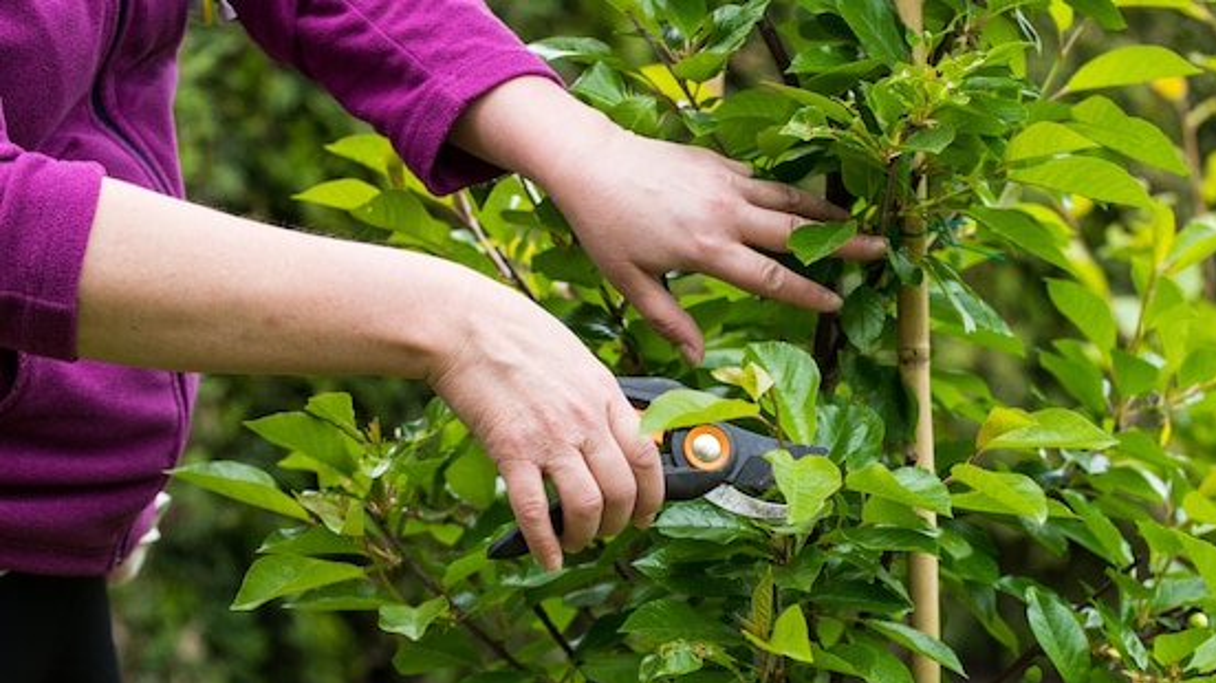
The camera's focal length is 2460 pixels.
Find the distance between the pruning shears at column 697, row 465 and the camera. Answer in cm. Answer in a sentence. I'd estimate 128 centimeters.
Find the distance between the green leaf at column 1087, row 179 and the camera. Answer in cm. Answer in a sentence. I'd estimate 138 centimeters.
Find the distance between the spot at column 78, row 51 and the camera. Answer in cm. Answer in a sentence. I'd estimate 136 centimeters.
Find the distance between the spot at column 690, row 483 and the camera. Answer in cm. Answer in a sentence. I'd estimate 127 centimeters.
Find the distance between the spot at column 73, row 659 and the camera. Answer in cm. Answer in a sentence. I'd estimate 156 centimeters.
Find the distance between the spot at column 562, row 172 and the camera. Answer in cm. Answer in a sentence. I'd estimate 138 centimeters.
